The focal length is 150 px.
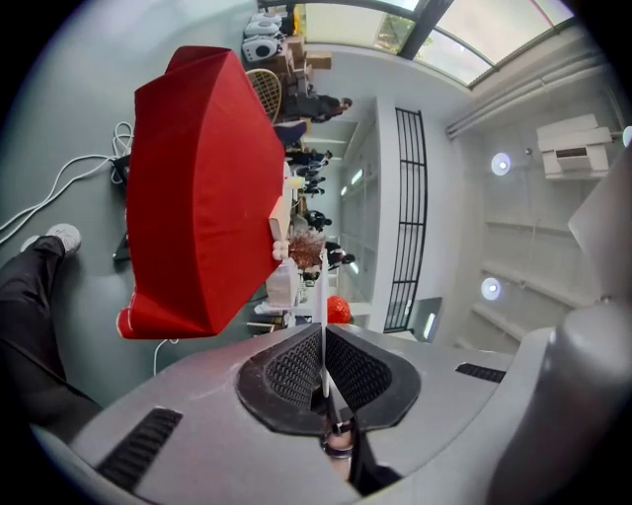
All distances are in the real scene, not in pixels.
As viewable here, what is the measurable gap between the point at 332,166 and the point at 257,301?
5.429 m

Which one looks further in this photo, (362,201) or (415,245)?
(362,201)

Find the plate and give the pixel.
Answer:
(323, 295)

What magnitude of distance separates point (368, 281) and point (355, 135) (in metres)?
4.731

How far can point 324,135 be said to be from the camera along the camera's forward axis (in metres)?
4.539

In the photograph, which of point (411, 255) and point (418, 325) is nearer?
point (411, 255)

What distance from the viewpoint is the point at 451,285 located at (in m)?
3.498

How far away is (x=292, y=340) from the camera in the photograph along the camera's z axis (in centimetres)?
7.8

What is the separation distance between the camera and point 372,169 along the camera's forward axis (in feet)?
11.789

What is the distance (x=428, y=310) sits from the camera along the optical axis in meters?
3.842

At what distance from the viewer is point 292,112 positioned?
1901mm

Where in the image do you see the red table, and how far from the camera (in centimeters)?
[197, 187], 20.5 centimeters

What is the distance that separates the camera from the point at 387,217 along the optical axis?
3054 mm

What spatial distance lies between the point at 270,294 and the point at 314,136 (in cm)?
551.7

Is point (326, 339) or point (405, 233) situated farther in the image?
point (405, 233)

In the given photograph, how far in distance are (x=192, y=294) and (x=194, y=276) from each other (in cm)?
3.9

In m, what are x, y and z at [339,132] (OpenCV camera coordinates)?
(0.679, -4.045, 4.279)

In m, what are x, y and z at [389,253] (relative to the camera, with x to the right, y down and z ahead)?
(1.600, 0.062, 3.218)

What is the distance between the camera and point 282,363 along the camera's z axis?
6.3cm
